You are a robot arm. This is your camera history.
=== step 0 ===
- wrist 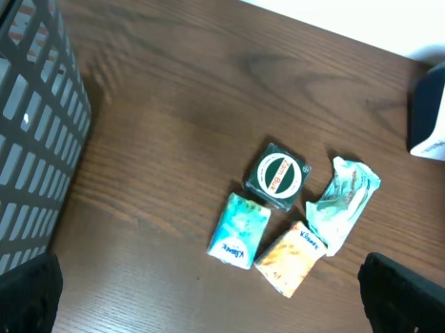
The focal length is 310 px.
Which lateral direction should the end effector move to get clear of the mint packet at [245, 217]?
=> Left
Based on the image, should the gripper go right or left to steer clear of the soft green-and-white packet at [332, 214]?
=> Left
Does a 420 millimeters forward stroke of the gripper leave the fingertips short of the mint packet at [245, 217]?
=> No
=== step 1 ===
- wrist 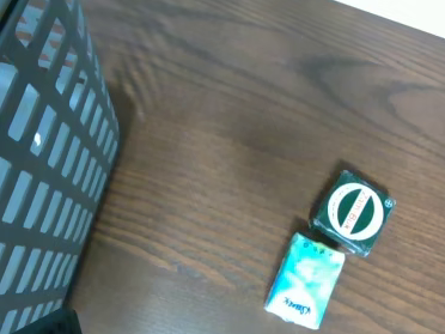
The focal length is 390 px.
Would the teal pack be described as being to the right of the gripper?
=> Yes
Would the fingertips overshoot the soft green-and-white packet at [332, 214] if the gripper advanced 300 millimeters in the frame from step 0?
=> Yes
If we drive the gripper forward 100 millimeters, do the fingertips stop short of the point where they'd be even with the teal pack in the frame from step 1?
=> Yes
